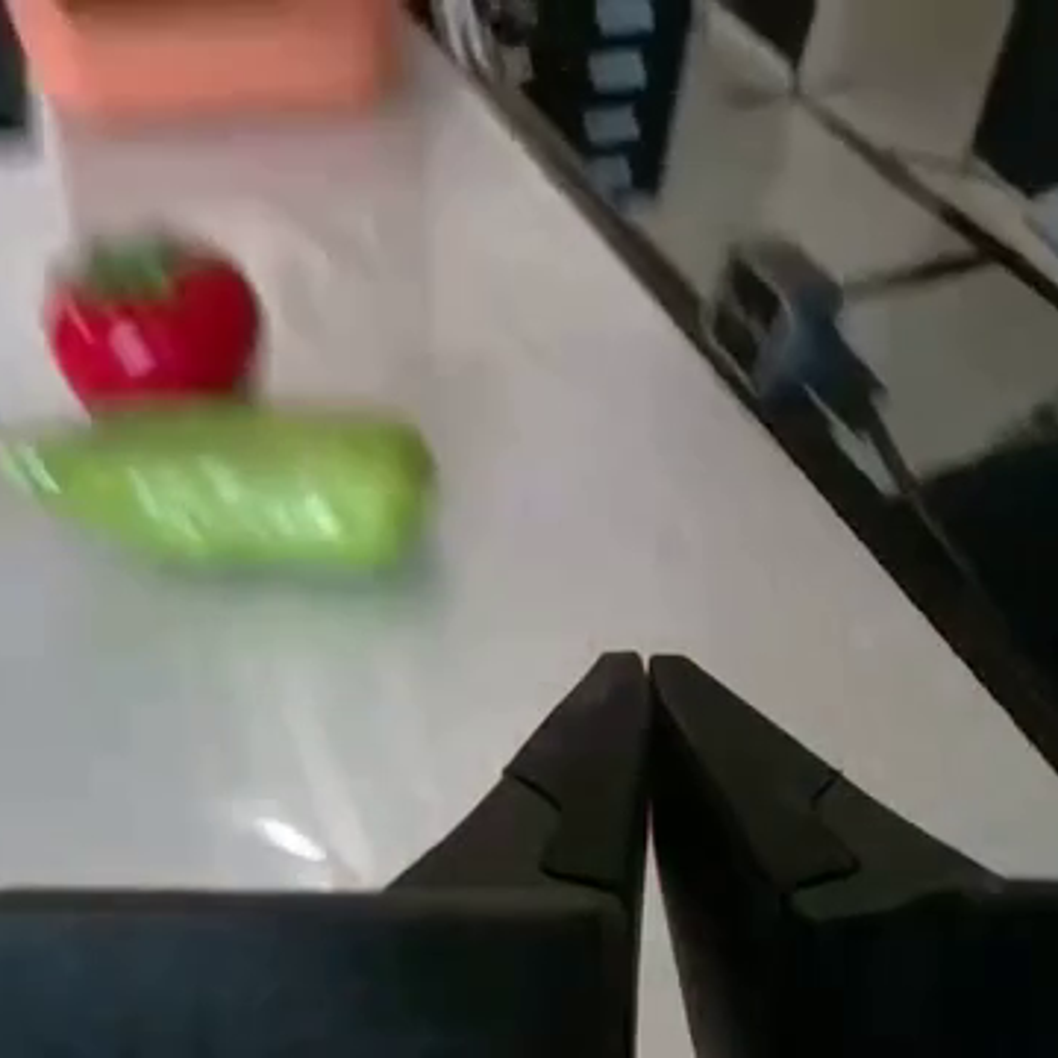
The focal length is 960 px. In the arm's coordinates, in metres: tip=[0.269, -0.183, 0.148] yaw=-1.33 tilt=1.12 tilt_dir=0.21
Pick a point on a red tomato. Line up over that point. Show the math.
Red tomato: at (154, 324)
Spot straight below the gripper: below the image
Error right in the image: about -0.135 m
Error up in the image: about 0.191 m
Image right, in the arm's axes = (cos(yaw), sin(yaw)) = (cos(-1.33), sin(-1.33)) = (0.238, -0.971)
Image up, in the arm's axes = (-sin(yaw), cos(yaw)) = (0.971, 0.238)
Move = error right * image right + error up * image up = -0.135 * (0.238, -0.971) + 0.191 * (0.971, 0.238) = (0.153, 0.177) m
New position = tip + move = (0.269, -0.183) + (0.153, 0.177) = (0.422, -0.006) m
Distance to move = sqrt(0.153^2 + 0.177^2) = 0.234 m
Lined up before moving (within 0.02 m)? 0.234 >= 0.02, so no
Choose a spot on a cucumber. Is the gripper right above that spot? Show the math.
Cucumber: at (224, 486)
Spot straight below the gripper: below the image
Error right in the image: about -0.105 m
Error up in the image: about 0.140 m
Image right, in the arm's axes = (cos(yaw), sin(yaw)) = (cos(-1.33), sin(-1.33)) = (0.238, -0.971)
Image up, in the arm's axes = (-sin(yaw), cos(yaw)) = (0.971, 0.238)
Move = error right * image right + error up * image up = -0.105 * (0.238, -0.971) + 0.140 * (0.971, 0.238) = (0.111, 0.135) m
New position = tip + move = (0.269, -0.183) + (0.111, 0.135) = (0.380, -0.048) m
Distance to move = sqrt(0.111^2 + 0.135^2) = 0.175 m
Lined up (within 0.02 m)? 0.175 >= 0.02, so no
